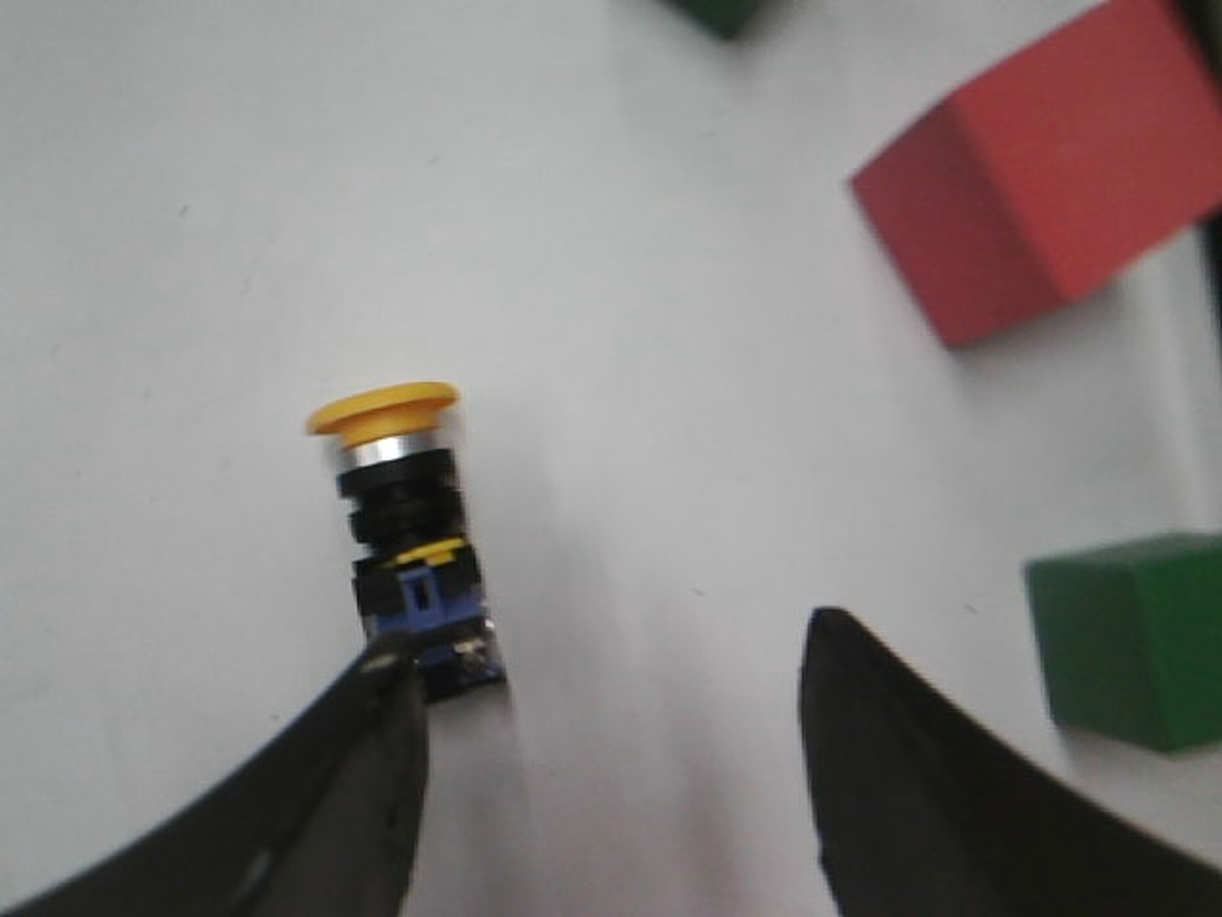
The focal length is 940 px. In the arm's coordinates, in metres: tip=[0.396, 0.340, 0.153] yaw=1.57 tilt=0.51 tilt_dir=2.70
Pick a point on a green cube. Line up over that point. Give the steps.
Green cube: pixel (1127, 616)
Spot straight below the gripper: (508, 608)
Gap right in the picture ≈ 0.152 m
Gap up in the picture ≈ -0.005 m
Picture right, in the arm's axes = (cos(yaw), sin(yaw)) = (cos(1.57), sin(1.57)) = (0.001, 1.000)
Picture up, in the arm's axes = (-sin(yaw), cos(yaw)) = (-1.000, 0.001)
Move = gap right · picture right + gap up · picture up = 0.152 · (0.001, 1.000) + (-0.005) · (-1.000, 0.001) = (0.005, 0.152) m
New position = tip + move = (0.396, 0.340) + (0.005, 0.152) = (0.401, 0.492) m
Length of the move = √(0.005² + 0.152²) = 0.152 m
Lined up already (within 0.02 m)? 0.152 ≥ 0.02, so no
